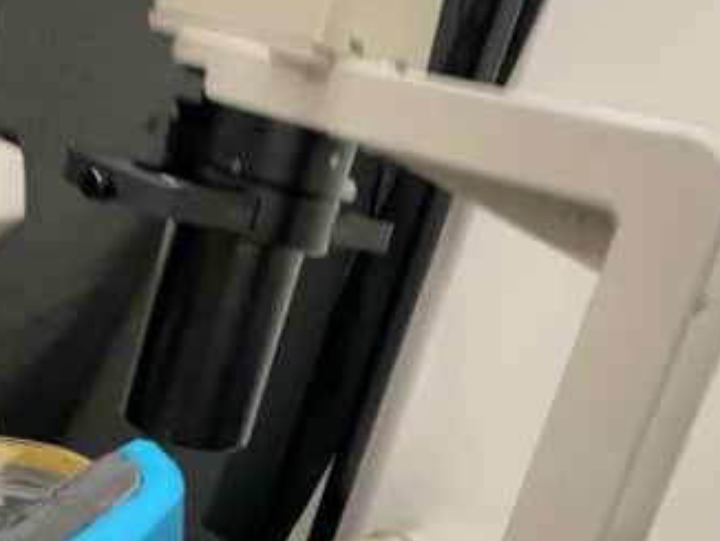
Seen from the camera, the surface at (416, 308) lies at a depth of 96.7 cm.
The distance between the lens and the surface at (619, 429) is 24.3 cm.
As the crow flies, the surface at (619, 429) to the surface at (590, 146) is 6.8 cm.
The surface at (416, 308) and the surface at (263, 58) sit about 67.3 cm from each other.
